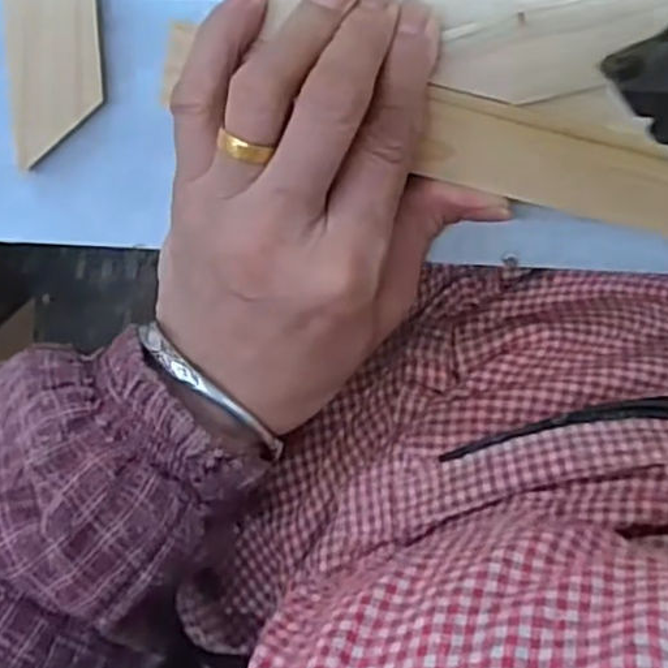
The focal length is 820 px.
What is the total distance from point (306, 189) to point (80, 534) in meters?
0.11

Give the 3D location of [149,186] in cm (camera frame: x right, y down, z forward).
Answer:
(-6.1, -4.9, 26.4)

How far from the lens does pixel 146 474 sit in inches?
9.60

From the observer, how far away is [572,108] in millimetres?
243

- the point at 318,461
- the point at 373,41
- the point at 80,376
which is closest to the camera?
the point at 373,41

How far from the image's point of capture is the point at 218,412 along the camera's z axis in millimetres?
252

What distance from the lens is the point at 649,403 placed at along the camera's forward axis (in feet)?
0.90

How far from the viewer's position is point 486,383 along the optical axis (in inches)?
11.69

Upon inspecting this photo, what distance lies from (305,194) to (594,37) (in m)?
0.10

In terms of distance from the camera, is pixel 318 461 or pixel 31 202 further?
pixel 318 461

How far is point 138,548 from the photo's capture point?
23.7cm

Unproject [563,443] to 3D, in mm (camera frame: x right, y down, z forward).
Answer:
(69, 31, 261)

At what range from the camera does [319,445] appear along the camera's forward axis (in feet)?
1.02

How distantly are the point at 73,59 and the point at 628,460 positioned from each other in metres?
0.20

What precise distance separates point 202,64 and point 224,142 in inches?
1.01

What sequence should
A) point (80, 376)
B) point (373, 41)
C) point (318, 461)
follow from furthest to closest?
point (318, 461), point (80, 376), point (373, 41)

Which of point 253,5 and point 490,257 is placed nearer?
point 253,5

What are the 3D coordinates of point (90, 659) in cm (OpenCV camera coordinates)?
(-6.9, 8.9, 25.1)

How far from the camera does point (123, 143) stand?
25.9cm

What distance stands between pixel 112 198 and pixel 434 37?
0.12m

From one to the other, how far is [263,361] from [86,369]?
61 millimetres

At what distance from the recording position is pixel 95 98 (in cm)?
24.5
